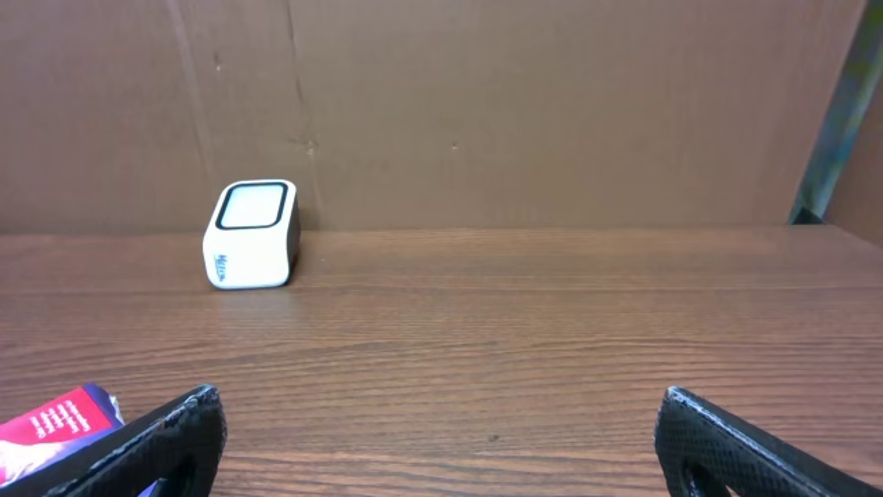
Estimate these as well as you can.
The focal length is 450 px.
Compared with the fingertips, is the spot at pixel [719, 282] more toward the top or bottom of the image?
Top

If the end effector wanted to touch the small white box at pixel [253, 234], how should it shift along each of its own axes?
Left by 0.203 meters; down by 0.117 meters; forward by 0.373 meters

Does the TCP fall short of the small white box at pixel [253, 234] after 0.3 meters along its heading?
Yep

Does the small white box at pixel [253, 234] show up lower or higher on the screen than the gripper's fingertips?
Higher

